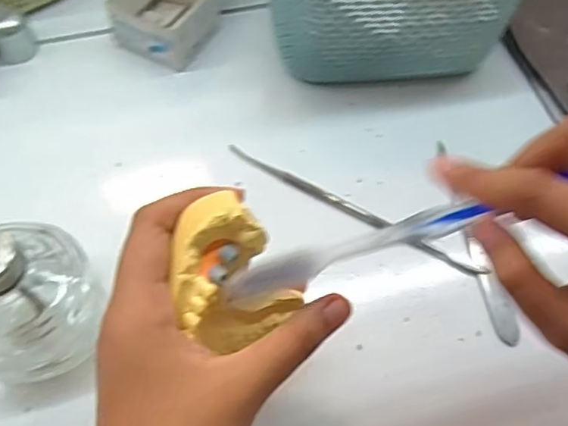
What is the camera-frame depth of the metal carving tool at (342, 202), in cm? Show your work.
Edge pixels: (228, 148), (478, 273)
Real size parallel to the image plane ≈ 16.9 cm
Apparent size = √((478 - 228)² + (273 - 148)²) = 280 px
Focal length ≈ 560 px
Distance from the camera = focal length × real size / apparent size = 560 × 16.9 / 280 = 33.8 cm
